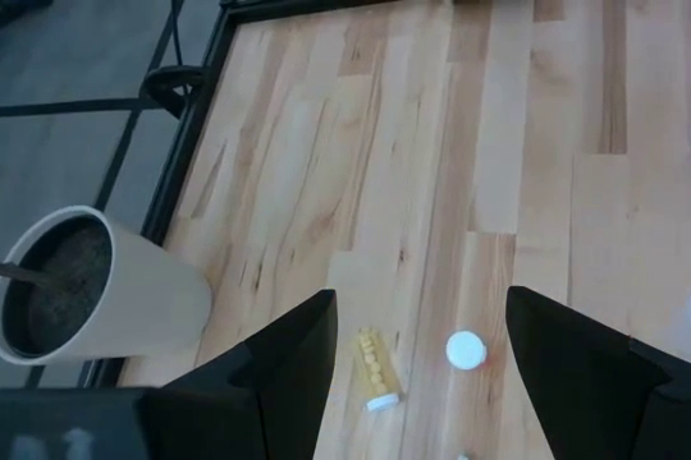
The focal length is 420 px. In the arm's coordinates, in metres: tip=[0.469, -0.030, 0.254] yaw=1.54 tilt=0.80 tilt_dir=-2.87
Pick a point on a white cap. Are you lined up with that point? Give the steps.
White cap: pixel (466, 350)
Going straight down, the gripper lands at: (490, 378)
Gap right in the picture ≈ -0.010 m
Gap up in the picture ≈ 0.014 m
Picture right, in the arm's axes = (cos(yaw), sin(yaw)) = (cos(1.54), sin(1.54)) = (0.031, 1.000)
Picture up, in the arm's axes = (-sin(yaw), cos(yaw)) = (-1.000, 0.031)
Move = gap right × picture right + gap up × picture up = -0.010 × (0.031, 1.000) + 0.014 × (-1.000, 0.031) = (-0.014, -0.010) m
New position = tip + move = (0.469, -0.030) + (-0.014, -0.010) = (0.455, -0.040) m
Length of the move = √((-0.014)² + (-0.010)²) = 0.017 m
Lined up (within 0.02 m)? 0.017 < 0.02, so yes
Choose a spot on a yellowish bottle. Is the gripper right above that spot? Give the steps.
Yellowish bottle: pixel (376, 368)
Going straight down, the gripper lands at: (490, 378)
Gap right in the picture ≈ -0.097 m
Gap up in the picture ≈ 0.010 m
Picture right, in the arm's axes = (cos(yaw), sin(yaw)) = (cos(1.54), sin(1.54)) = (0.031, 1.000)
Picture up, in the arm's axes = (-sin(yaw), cos(yaw)) = (-1.000, 0.031)
Move = gap right × picture right + gap up × picture up = -0.097 × (0.031, 1.000) + 0.010 × (-1.000, 0.031) = (-0.013, -0.097) m
New position = tip + move = (0.469, -0.030) + (-0.013, -0.097) = (0.456, -0.127) m
Length of the move = √((-0.013)² + (-0.097)²) = 0.098 m
Lined up (within 0.02 m)? 0.098 ≥ 0.02, so no
